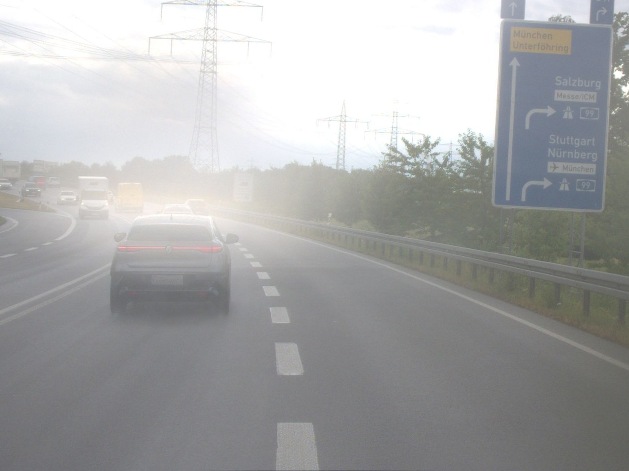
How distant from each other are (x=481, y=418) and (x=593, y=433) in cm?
93

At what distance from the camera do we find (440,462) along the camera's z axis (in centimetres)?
833

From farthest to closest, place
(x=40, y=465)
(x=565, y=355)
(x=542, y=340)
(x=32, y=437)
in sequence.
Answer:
(x=542, y=340)
(x=565, y=355)
(x=32, y=437)
(x=40, y=465)

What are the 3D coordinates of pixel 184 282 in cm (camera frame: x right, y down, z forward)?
(-179, 64, 1858)

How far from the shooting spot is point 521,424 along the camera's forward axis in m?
9.85

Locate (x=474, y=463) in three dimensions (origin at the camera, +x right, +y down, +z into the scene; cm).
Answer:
(99, 141, 837)

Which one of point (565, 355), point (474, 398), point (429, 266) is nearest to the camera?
point (474, 398)

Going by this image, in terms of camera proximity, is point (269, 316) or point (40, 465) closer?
point (40, 465)

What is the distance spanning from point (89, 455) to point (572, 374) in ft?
19.6

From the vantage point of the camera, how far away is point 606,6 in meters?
33.1

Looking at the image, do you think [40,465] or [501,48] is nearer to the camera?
[40,465]

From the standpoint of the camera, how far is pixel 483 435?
9397 mm

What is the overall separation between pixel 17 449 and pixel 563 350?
8201mm

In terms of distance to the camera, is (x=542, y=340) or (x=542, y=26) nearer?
(x=542, y=340)

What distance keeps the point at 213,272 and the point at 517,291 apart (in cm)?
913

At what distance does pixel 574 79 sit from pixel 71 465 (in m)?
26.6

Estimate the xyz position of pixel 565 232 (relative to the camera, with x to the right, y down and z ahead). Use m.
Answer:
(8.90, -0.10, 47.71)

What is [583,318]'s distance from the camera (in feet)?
63.9

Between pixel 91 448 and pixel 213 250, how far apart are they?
10040 millimetres

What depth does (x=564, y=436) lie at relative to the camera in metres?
9.35

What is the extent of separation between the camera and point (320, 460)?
839 centimetres

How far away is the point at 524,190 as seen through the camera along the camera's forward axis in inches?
1302

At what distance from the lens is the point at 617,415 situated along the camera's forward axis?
10377mm
